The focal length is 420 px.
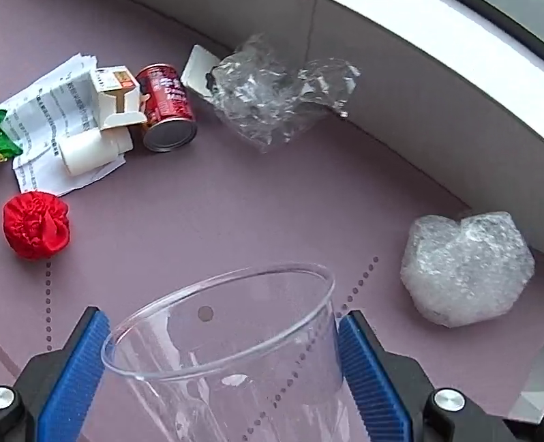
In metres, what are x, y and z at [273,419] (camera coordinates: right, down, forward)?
(0.002, 0.058, 0.113)

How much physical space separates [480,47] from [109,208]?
0.430 m

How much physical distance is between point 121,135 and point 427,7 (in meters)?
0.355

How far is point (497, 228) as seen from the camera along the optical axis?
1.216ft

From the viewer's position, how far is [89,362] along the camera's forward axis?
0.102 meters

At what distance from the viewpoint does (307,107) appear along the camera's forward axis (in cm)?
43.7

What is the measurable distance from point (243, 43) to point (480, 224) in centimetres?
34.6

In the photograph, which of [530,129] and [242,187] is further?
[242,187]

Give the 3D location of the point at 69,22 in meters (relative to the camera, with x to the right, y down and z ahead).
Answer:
(-0.303, -0.307, 0.538)

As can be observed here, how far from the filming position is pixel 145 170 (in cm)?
46.2

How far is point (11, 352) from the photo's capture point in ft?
1.245

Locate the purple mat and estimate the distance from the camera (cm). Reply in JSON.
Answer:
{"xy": [157, 234], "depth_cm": 43.8}

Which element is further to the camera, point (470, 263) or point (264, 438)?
point (470, 263)

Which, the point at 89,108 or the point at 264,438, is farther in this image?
the point at 89,108

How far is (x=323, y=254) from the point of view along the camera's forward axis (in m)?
0.446

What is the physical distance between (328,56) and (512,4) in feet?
0.728

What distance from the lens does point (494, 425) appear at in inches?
2.76

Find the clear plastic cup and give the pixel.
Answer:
(245, 400)

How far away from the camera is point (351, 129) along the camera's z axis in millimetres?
500
